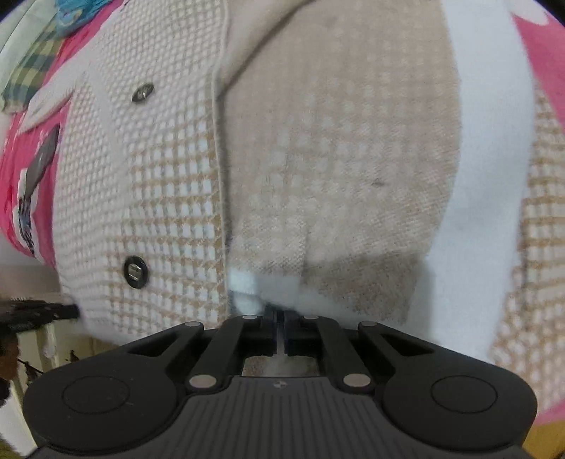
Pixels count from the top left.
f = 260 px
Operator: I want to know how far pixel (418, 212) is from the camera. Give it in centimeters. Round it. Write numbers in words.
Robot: twelve centimetres
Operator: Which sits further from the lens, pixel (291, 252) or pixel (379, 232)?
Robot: pixel (291, 252)
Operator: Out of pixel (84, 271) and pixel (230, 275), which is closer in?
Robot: pixel (230, 275)
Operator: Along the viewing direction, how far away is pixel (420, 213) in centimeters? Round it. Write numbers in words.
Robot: twelve centimetres
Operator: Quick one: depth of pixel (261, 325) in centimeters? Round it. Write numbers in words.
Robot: ten centimetres
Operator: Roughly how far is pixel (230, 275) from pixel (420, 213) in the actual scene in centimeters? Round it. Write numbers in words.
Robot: eleven centimetres
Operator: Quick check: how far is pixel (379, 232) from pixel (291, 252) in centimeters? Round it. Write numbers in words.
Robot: five centimetres
